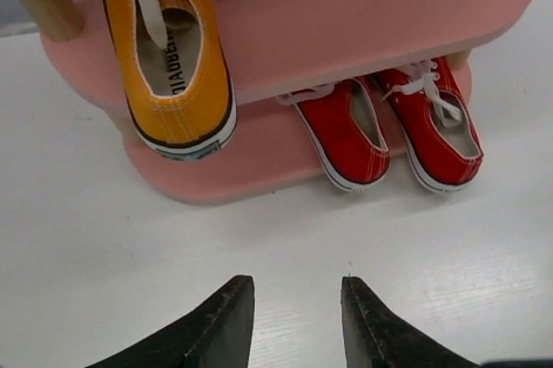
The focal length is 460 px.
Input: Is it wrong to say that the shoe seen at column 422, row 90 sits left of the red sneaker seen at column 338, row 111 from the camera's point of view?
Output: Yes
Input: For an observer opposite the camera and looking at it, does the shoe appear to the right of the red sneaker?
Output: No
